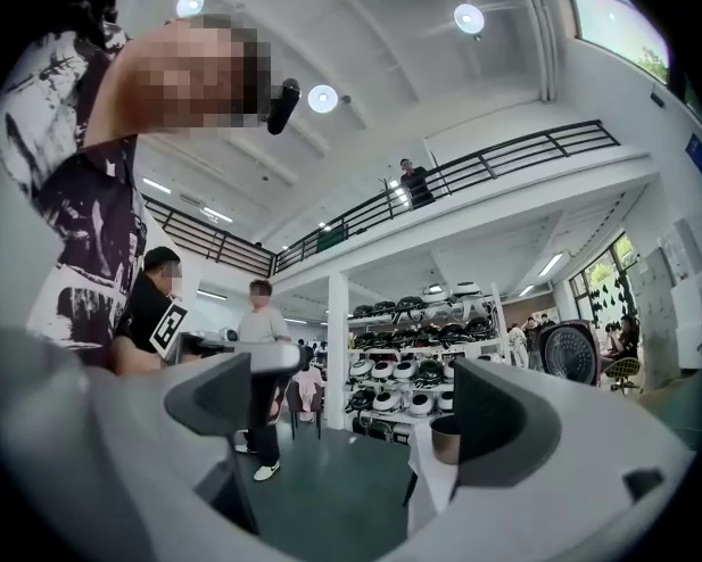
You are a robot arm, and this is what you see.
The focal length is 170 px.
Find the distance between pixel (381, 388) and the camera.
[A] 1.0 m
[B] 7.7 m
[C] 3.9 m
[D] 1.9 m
D
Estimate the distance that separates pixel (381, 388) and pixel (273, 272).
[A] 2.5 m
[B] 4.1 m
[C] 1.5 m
B
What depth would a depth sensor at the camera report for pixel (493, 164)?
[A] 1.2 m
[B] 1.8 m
B
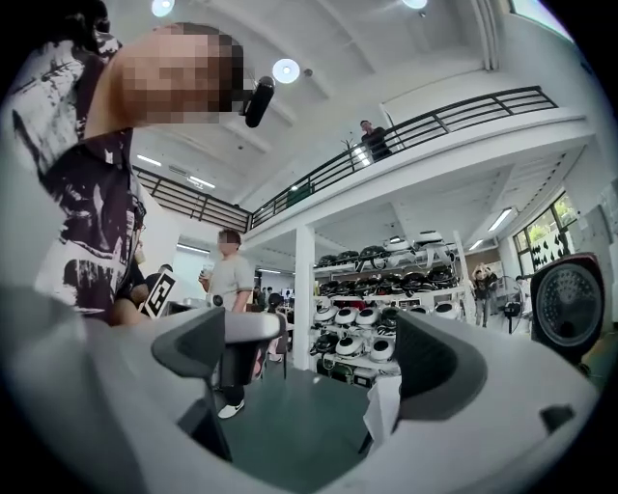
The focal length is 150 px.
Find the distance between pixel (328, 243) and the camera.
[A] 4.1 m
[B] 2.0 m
A
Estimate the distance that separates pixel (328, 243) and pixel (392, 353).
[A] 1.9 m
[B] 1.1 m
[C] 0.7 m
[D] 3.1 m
D
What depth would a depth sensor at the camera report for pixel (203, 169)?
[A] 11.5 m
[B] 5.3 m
B
